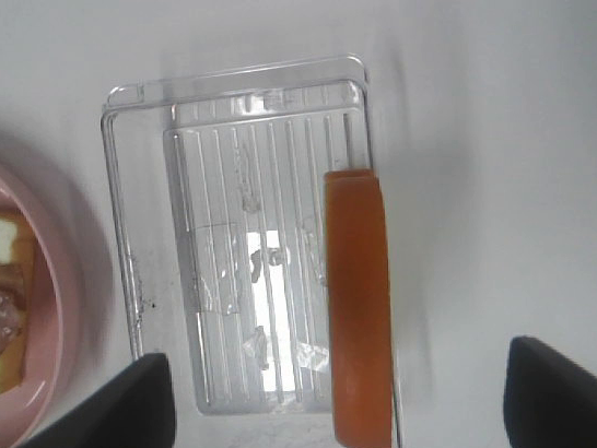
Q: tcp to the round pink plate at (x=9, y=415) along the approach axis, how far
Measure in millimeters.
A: Around 188 millimeters to go.
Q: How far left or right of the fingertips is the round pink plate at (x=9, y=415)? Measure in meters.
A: 0.197 meters left.
